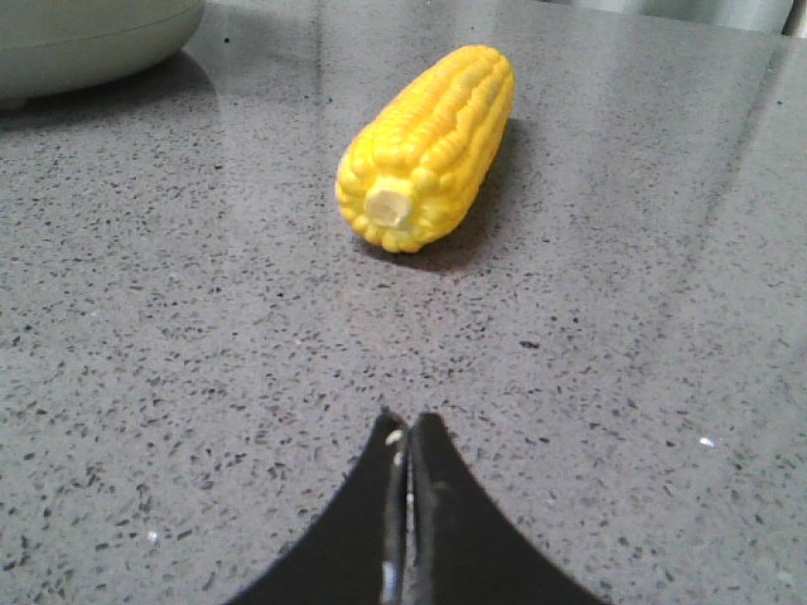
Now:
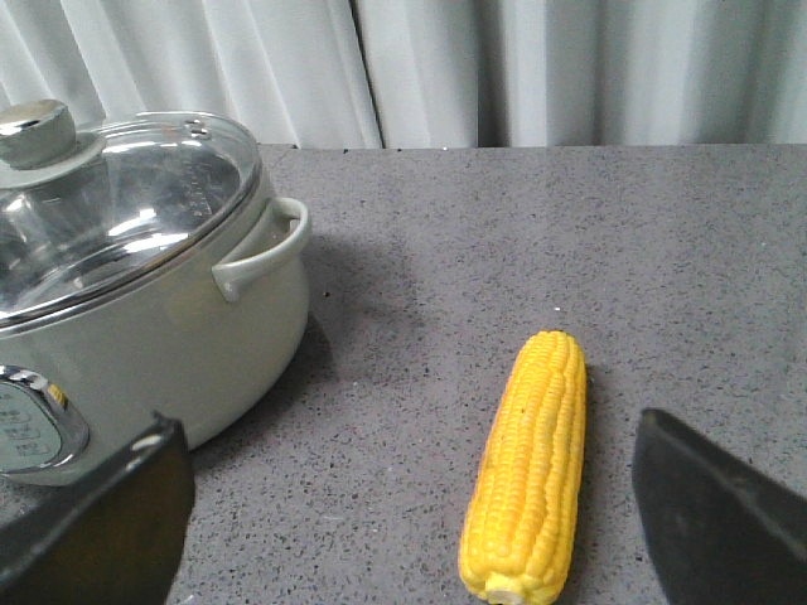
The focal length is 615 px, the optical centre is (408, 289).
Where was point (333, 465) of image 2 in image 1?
[197, 144]
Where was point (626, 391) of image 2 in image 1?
[549, 138]
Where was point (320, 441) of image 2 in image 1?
[187, 127]
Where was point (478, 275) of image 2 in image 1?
[404, 53]
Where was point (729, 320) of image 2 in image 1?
[663, 110]
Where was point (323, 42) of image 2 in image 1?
out of view
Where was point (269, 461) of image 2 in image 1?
[115, 132]
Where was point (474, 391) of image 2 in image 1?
hidden
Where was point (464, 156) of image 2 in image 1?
out of view
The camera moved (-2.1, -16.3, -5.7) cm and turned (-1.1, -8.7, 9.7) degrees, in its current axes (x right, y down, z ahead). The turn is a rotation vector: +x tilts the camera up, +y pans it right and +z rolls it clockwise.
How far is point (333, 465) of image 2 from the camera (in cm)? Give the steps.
Match in image 1: (197, 144)
Lens distortion: small
With the camera's turn undone = (197, 144) rotated by (1.1, 8.7, -9.7) degrees = (275, 166)
Shift in y = 166 - 465 = -299 px
Pixels from centre = 166 - 289 = -123 px
Depth = (focal length * move down - pixels from centre * move ahead) / shift = (615 * (-16.3) - (-123) * (-5.7)) / (-299) = (-10024.5 - 701.1) / (-299) = -10725.6 / (-299) = 35.9 cm
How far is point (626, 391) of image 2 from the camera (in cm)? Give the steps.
Match in image 1: (549, 138)
Lens distortion: small
With the camera's turn undone = (549, 138) rotated by (1.1, 8.7, -9.7) degrees = (622, 87)
Shift in y = 87 - 391 = -304 px
Pixels from centre = 87 - 289 = -202 px
Depth = (focal length * move down - pixels from centre * move ahead) / shift = (615 * (-16.3) - (-202) * (-5.7)) / (-304) = (-10024.5 - 1151.4) / (-304) = -11175.9 / (-304) = 36.8 cm
